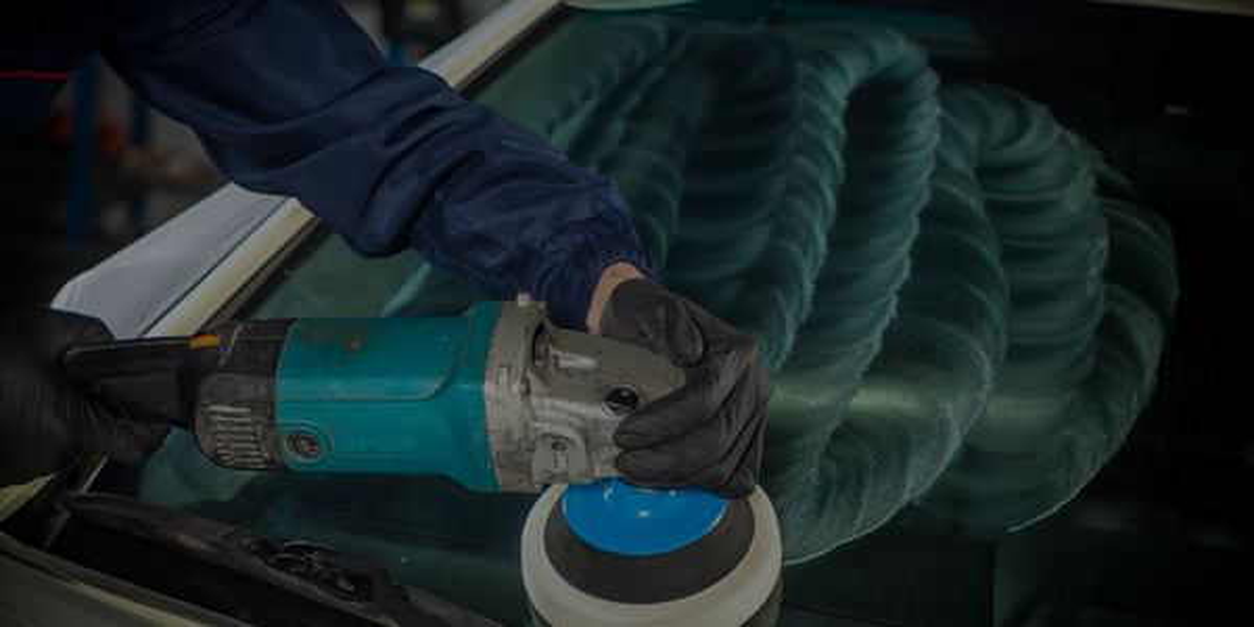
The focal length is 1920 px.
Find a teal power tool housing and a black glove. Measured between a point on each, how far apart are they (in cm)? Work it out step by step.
Teal power tool housing: pixel (391, 393), depth ≈ 130.6 cm
Black glove: pixel (701, 406), depth ≈ 125.7 cm
Gap across the image ≈ 20.8 cm
Depth gap = 130.6 - 125.7 = 4.9 cm
Distance = √(gap across the image² + depth gap²) = √(20.8² + 4.9²) = 21.4 cm
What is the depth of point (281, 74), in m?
1.526
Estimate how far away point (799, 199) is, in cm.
162.8
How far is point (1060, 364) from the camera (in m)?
1.442
